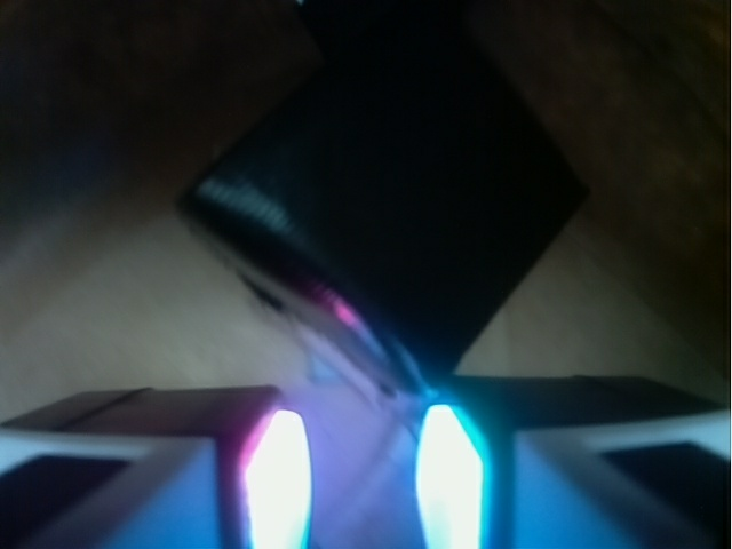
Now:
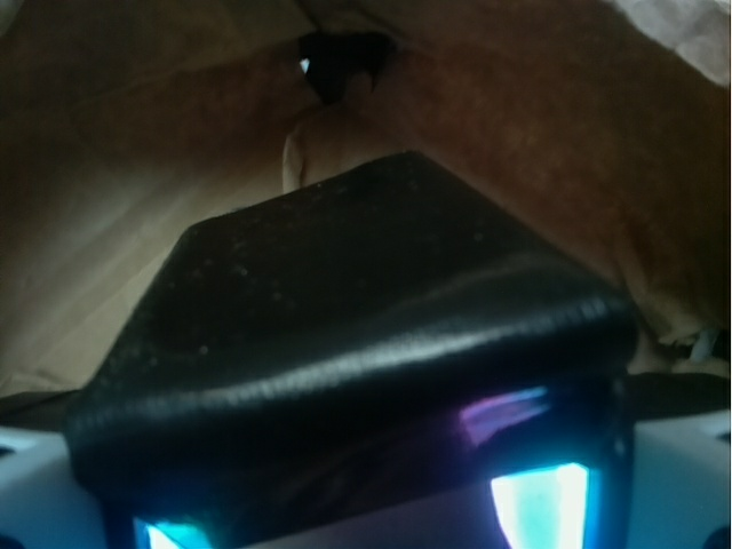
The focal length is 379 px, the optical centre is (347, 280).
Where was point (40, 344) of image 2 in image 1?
out of view
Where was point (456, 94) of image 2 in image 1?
[589, 62]
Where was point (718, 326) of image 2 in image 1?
moved
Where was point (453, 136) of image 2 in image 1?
[574, 131]
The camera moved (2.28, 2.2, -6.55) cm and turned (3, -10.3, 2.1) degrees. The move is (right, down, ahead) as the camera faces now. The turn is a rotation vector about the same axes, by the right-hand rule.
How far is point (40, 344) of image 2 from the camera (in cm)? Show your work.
Match in image 1: out of view, so can't triangulate
Depth by eye ≈ 12.8 cm
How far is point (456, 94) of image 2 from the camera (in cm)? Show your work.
Match in image 1: (589, 62)
Lens distortion: too large to triangulate
Depth by eye ≈ 13.2 cm
